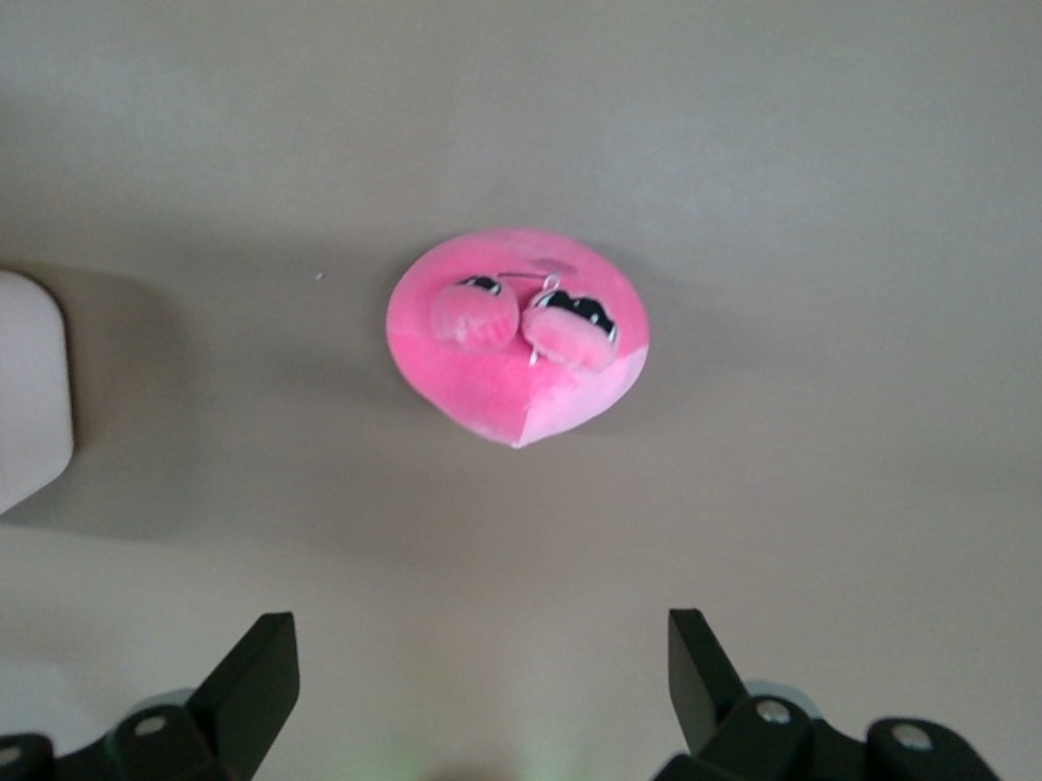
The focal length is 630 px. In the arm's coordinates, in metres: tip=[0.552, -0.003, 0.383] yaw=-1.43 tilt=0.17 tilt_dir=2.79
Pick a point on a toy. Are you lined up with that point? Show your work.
Toy: at (518, 332)
Going straight down, the gripper lands at: (533, 390)
Gap right in the image ≈ -0.008 m
Gap up in the image ≈ 0.039 m
Image right, in the arm's axes = (cos(yaw), sin(yaw)) = (cos(-1.43), sin(-1.43)) = (0.140, -0.990)
Image up, in the arm's axes = (-sin(yaw), cos(yaw)) = (0.990, 0.140)
Move = gap right * image right + gap up * image up = -0.008 * (0.140, -0.990) + 0.039 * (0.990, 0.140) = (0.037, 0.013) m
Goal = tip + move = (0.552, -0.003) + (0.037, 0.013) = (0.589, 0.010) m
Distance to move = sqrt(0.037^2 + 0.013^2) = 0.039 m
Lined up (within 0.02 m)? 0.039 >= 0.02, so no
